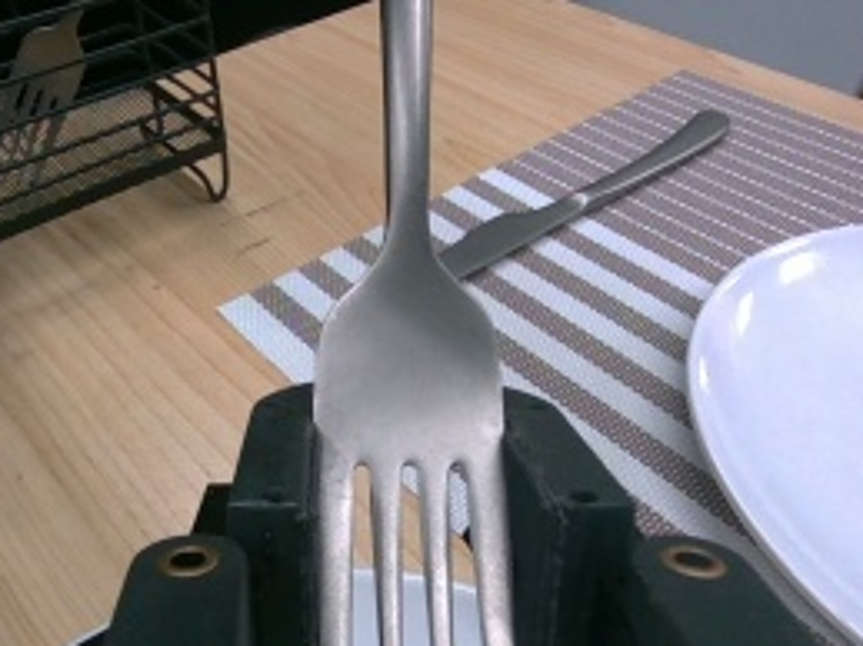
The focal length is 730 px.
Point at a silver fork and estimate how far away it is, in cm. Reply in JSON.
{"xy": [404, 357], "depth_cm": 10.2}
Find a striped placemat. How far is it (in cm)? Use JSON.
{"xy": [591, 301], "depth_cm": 26.6}
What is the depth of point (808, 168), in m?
0.319
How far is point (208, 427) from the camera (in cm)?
23.3
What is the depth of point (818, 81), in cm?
125.4
